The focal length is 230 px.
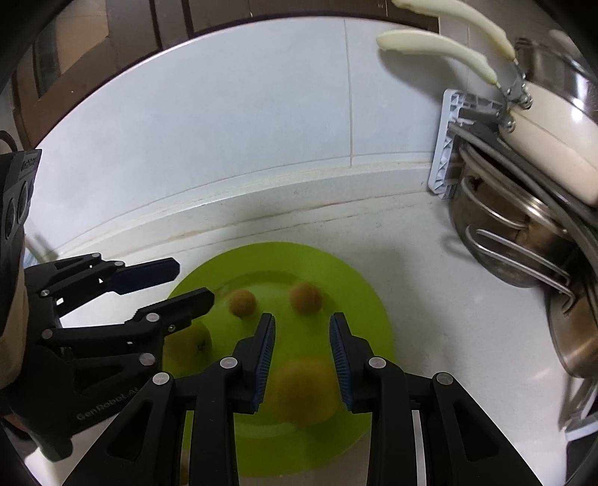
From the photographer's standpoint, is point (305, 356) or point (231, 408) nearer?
point (231, 408)

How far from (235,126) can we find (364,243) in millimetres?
204

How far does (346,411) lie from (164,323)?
13.4cm

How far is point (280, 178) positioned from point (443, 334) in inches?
10.10

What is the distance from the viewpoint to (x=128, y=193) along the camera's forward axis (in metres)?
0.25

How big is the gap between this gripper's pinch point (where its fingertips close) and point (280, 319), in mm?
81

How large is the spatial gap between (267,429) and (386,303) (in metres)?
0.15

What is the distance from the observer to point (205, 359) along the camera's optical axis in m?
0.16

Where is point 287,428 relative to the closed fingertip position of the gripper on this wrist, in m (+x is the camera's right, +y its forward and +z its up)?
(-0.012, 0.008, -0.092)

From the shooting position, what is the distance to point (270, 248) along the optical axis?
0.24 m

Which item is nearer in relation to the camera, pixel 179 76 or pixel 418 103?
pixel 179 76

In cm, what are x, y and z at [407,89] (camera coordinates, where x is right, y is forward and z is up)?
(13.1, 21.0, 21.0)

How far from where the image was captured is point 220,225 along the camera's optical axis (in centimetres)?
30.6

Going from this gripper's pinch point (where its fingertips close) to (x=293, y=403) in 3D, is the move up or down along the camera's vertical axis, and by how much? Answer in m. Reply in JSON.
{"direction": "down", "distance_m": 0.053}

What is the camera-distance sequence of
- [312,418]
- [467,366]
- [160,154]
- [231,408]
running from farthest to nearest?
[160,154], [467,366], [312,418], [231,408]

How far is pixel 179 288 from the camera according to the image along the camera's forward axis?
21.9 centimetres

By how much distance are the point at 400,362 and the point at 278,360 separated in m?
0.10

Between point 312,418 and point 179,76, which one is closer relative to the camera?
point 312,418

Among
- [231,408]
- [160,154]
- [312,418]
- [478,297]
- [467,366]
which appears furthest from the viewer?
[160,154]

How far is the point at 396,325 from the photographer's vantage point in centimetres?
19.3

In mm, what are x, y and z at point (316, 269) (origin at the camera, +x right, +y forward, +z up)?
(13, 224, -12)

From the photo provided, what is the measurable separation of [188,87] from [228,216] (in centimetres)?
17.8

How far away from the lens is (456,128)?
0.654 ft

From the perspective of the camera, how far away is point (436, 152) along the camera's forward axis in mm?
253

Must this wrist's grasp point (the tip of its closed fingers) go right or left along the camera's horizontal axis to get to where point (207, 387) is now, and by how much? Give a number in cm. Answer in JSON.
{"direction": "left", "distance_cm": 3.3}

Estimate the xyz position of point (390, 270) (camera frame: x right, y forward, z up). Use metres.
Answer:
(0.093, 0.233, -0.015)

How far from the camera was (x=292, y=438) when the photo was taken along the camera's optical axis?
130 mm
